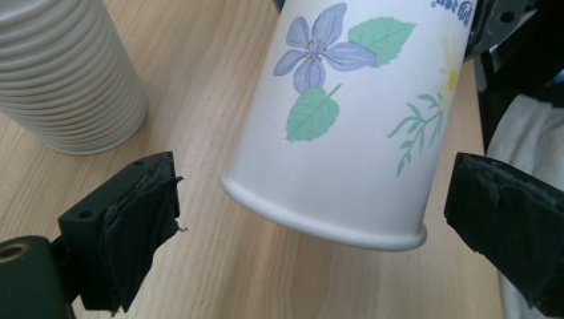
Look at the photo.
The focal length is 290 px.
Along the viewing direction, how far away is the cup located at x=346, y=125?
6.1 cm

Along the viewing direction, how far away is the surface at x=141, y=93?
19.5 cm

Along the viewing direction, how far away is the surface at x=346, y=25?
6.2 cm

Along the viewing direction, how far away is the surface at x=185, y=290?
16.3 cm

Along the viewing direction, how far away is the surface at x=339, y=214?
6.6 cm

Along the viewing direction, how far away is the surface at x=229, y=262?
17.3 cm

